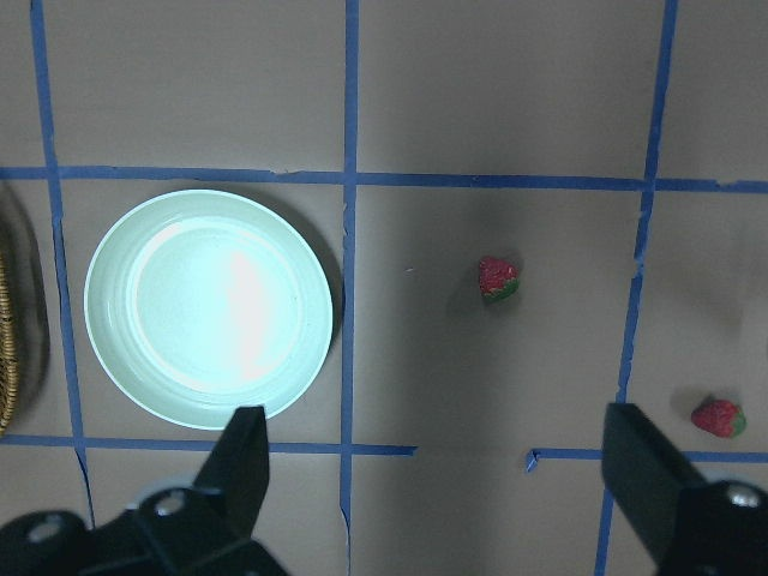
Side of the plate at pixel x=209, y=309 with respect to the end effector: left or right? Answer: Left
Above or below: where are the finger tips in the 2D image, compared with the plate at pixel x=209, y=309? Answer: Below
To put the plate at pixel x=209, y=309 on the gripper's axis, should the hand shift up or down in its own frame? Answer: Down
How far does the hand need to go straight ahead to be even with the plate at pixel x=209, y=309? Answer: 30.1 cm
